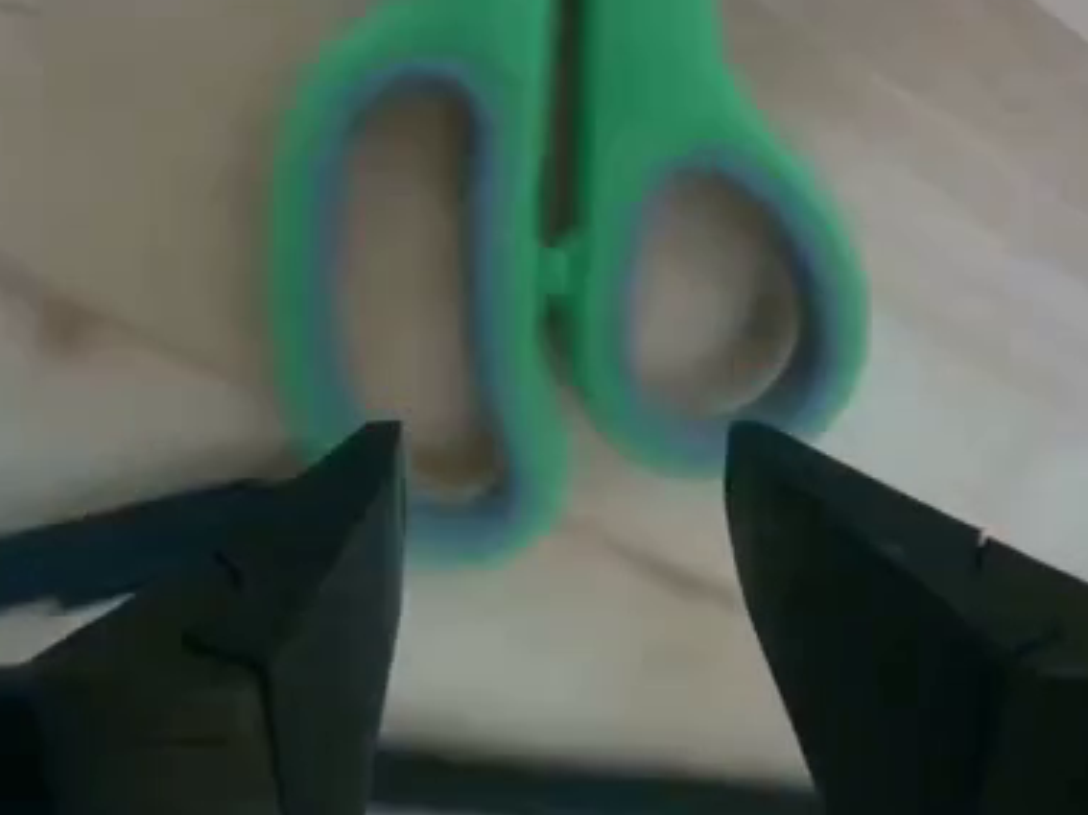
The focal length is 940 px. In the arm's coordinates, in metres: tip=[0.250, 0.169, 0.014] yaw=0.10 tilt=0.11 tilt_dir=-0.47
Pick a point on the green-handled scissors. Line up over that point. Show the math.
Green-handled scissors: pixel (548, 220)
Going straight down, the gripper lands at: (572, 416)
Gap right in the image ≈ -0.003 m
Gap up in the image ≈ 0.025 m
Image right, in the arm's axes = (cos(yaw), sin(yaw)) = (cos(0.10), sin(0.10)) = (0.995, 0.100)
Image up, in the arm's axes = (-sin(yaw), cos(yaw)) = (-0.100, 0.995)
Move = gap right × image right + gap up × image up = -0.003 × (0.995, 0.100) + 0.025 × (-0.100, 0.995) = (-0.005, 0.025) m
New position = tip + move = (0.250, 0.169) + (-0.005, 0.025) = (0.245, 0.194) m
Length of the move = √((-0.005)² + 0.025²) = 0.025 m
Lined up before the move (within 0.02 m)? 0.025 ≥ 0.02, so no
